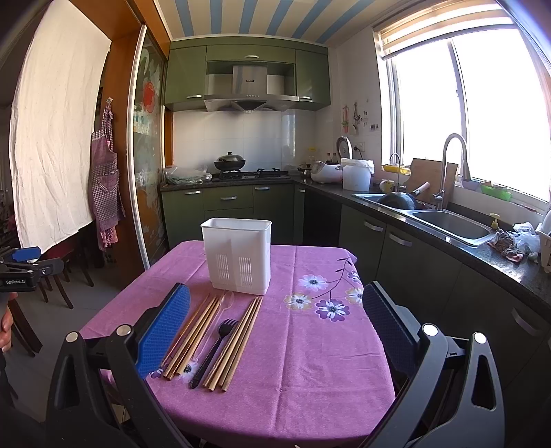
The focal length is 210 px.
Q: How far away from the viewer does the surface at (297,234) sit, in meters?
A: 2.05 meters
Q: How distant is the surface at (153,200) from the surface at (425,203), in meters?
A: 2.02 meters
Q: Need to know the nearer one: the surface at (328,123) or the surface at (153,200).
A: the surface at (153,200)
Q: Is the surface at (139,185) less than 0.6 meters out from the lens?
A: no
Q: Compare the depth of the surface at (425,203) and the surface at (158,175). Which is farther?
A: the surface at (158,175)
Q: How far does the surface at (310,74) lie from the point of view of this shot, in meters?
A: 1.83 meters
